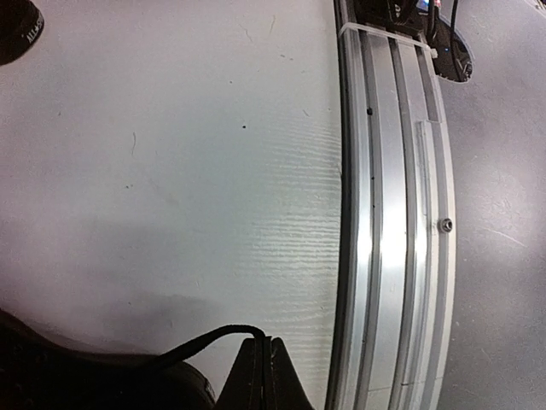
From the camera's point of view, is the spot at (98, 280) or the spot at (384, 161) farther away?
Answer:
the spot at (384, 161)
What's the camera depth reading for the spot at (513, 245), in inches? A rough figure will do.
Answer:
approximately 8 inches
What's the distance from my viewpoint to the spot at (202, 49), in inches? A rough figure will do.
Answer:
approximately 8 inches
